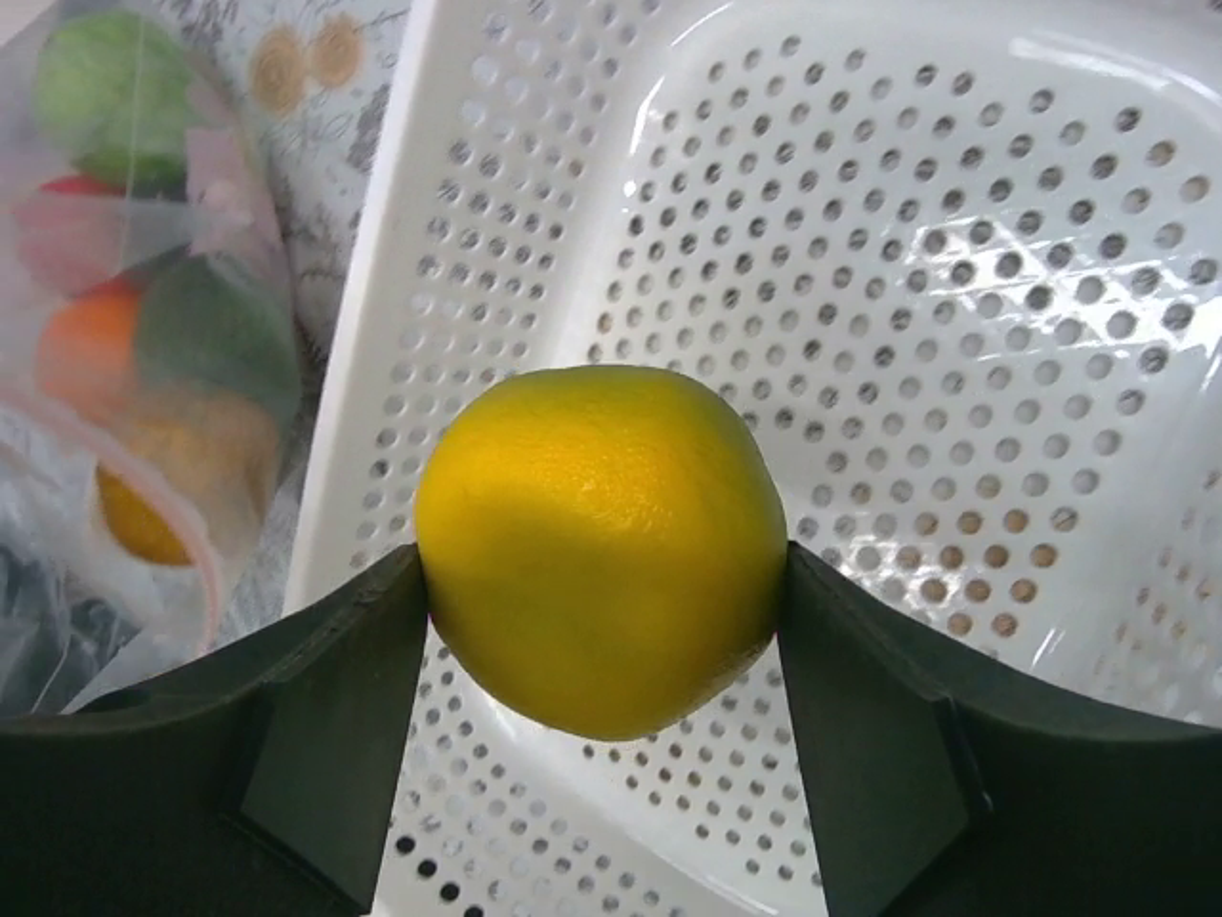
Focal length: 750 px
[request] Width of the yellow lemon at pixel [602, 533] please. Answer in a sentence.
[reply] The width across the yellow lemon at pixel [602, 533] works out to 0.065 m.
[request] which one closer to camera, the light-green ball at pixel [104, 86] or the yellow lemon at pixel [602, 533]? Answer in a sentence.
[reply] Depth-wise, of the light-green ball at pixel [104, 86] and the yellow lemon at pixel [602, 533], the nearer is the yellow lemon.
